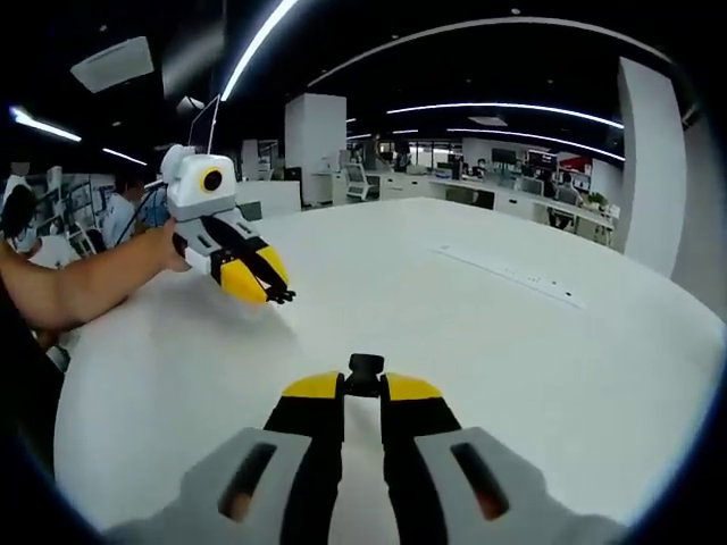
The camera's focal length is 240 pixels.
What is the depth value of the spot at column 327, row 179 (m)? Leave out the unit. 4.233
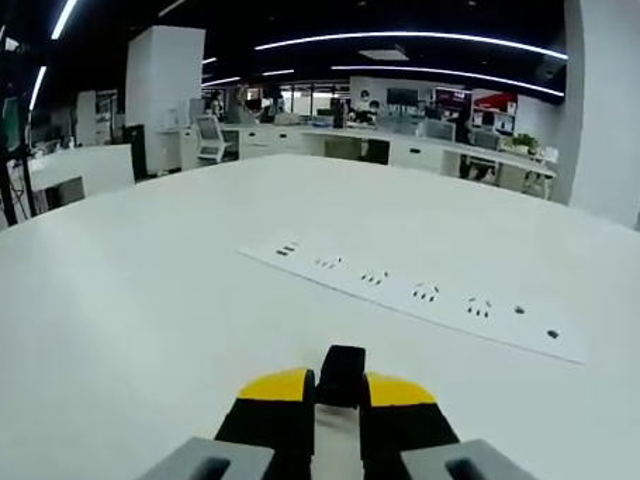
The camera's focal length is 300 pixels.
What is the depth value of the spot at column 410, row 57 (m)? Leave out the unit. 4.303
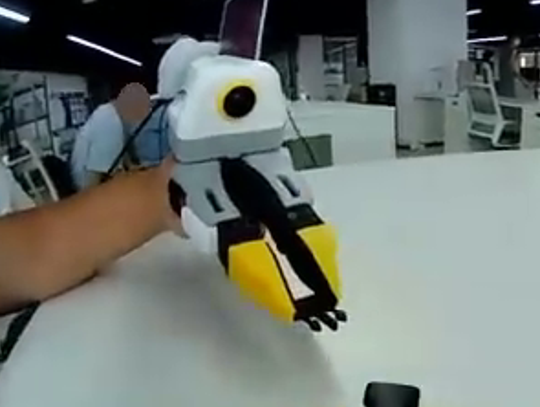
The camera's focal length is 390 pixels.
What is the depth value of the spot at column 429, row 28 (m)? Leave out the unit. 4.022
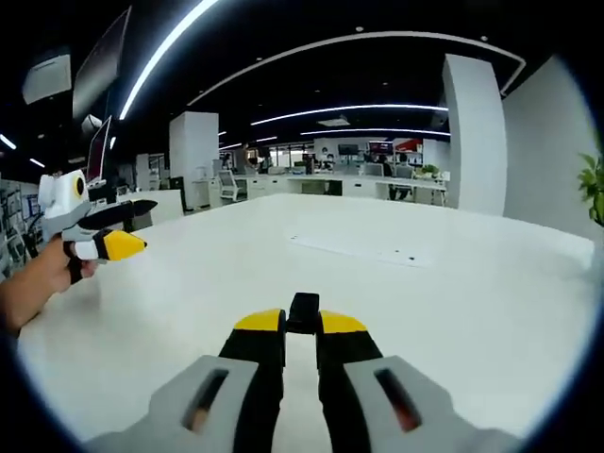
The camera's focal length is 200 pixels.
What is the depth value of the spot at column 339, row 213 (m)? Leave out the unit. 0.596
